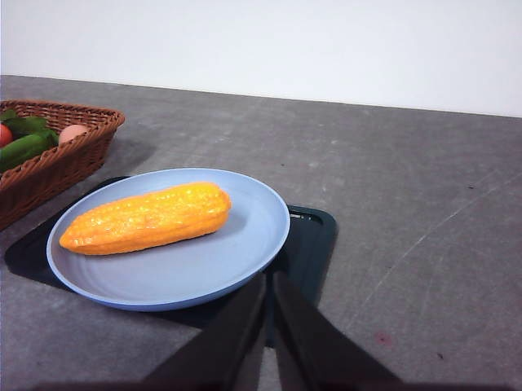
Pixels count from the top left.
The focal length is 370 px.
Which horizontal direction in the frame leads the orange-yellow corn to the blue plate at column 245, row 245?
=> right
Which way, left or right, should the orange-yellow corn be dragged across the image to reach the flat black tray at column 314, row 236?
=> right
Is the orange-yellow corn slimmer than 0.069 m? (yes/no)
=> yes
